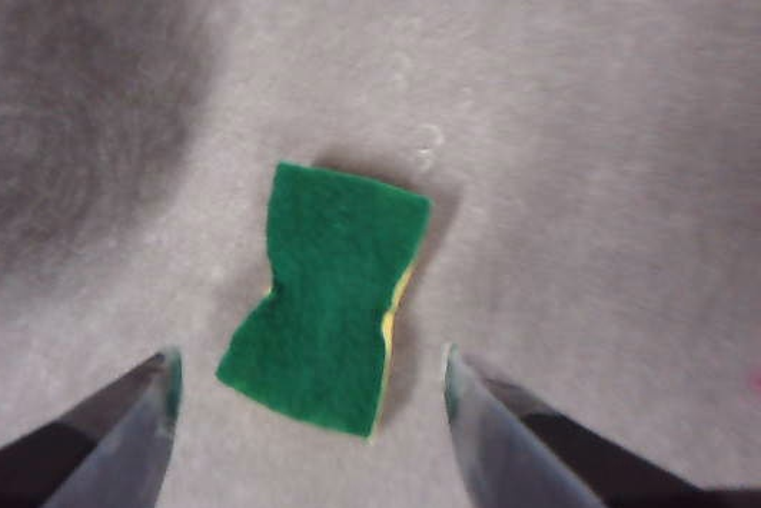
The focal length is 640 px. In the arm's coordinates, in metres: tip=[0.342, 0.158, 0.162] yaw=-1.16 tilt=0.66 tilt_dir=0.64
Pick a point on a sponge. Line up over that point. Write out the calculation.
Sponge: at (331, 299)
Where the gripper would land: (372, 390)
Gap right in the picture ≈ -0.014 m
Gap up in the picture ≈ 0.035 m
Picture right, in the arm's axes = (cos(yaw), sin(yaw)) = (cos(-1.16), sin(-1.16)) = (0.399, -0.917)
Picture up, in the arm's axes = (-sin(yaw), cos(yaw)) = (0.917, 0.399)
Move = gap right * picture right + gap up * picture up = -0.014 * (0.399, -0.917) + 0.035 * (0.917, 0.399) = (0.027, 0.027) m
Goal = tip + move = (0.342, 0.158) + (0.027, 0.027) = (0.369, 0.185) m
Length of the move = sqrt(0.027^2 + 0.027^2) = 0.038 m
Already lined up (within 0.02 m)? 0.038 >= 0.02, so no
